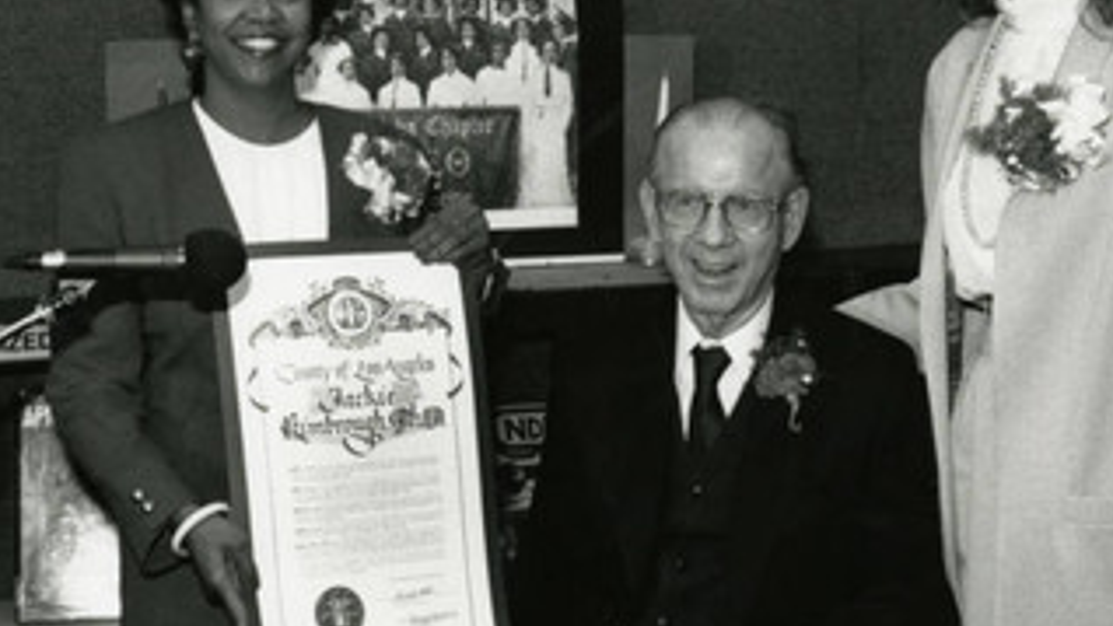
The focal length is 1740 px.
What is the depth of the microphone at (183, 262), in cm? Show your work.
Opposite edges: (9, 259), (247, 259)
Actual size parallel to the image plane ≈ 25.9 cm
Size in pixels = 247 - 9 = 238 px
Distance = focal length · actual size / size in pixels = 1740 · 25.9 / 238 = 189.4 cm
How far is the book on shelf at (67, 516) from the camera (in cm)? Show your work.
Opposite edges: (44, 396), (44, 623)
Actual size parallel to the image plane ≈ 39.2 cm
Size in pixels = 623 - 396 = 227 px
Distance = focal length · actual size / size in pixels = 1740 · 39.2 / 227 = 300.5 cm
